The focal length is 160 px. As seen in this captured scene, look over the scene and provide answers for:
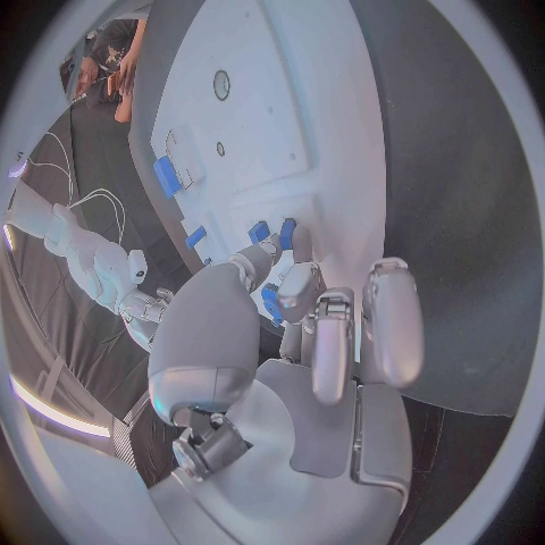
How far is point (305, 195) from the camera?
114 millimetres

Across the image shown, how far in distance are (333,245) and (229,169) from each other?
0.392 ft

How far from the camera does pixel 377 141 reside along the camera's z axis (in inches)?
2.62

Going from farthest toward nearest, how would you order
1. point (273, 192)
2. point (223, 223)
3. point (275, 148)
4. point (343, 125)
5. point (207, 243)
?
point (207, 243) > point (223, 223) > point (273, 192) > point (275, 148) > point (343, 125)

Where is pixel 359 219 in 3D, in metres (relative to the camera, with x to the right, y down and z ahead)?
(0.061, -0.032, 0.101)

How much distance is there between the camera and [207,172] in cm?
17.4

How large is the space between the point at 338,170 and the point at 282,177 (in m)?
0.045

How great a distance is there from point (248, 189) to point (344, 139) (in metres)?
0.100

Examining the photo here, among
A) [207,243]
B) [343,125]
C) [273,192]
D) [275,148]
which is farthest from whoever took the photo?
[207,243]

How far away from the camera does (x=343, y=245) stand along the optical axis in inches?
4.81

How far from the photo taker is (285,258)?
18.1cm

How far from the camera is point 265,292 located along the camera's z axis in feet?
0.806

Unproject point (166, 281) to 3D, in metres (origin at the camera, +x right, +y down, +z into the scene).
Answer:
(-0.818, 0.045, 0.989)

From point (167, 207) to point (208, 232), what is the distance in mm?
278

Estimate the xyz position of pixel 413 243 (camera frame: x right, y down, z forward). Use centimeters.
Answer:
(10.0, -1.7, 8.5)

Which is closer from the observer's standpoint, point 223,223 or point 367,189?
point 367,189

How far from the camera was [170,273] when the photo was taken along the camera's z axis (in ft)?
3.320

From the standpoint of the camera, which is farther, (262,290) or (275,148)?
(262,290)

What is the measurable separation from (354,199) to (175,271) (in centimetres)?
125.6

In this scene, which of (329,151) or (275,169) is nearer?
(329,151)

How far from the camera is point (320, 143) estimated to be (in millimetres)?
87

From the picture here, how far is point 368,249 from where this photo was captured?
0.108m

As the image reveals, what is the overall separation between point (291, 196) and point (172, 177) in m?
0.238
